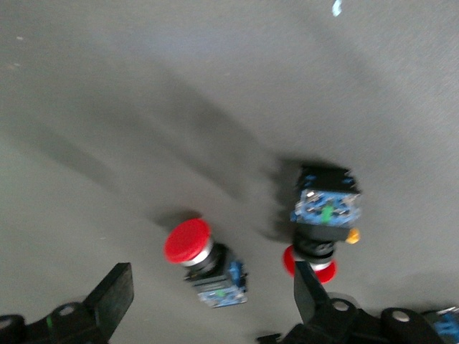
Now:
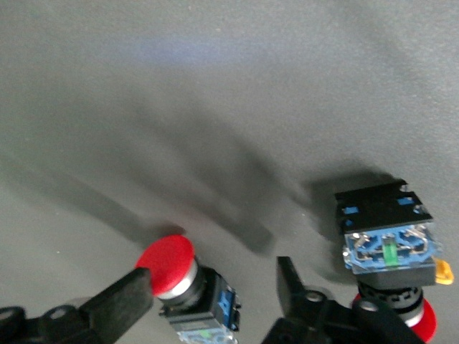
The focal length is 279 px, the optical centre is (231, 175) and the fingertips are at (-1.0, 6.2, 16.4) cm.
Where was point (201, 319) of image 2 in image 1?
[216, 281]
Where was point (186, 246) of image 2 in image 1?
[203, 227]
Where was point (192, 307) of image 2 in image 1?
[210, 272]
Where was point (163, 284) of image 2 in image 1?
[186, 256]
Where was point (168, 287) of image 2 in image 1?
[190, 258]
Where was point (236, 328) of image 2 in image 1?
[245, 290]
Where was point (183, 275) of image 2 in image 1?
[202, 248]
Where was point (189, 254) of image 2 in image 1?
[206, 233]
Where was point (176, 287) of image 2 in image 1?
[196, 257]
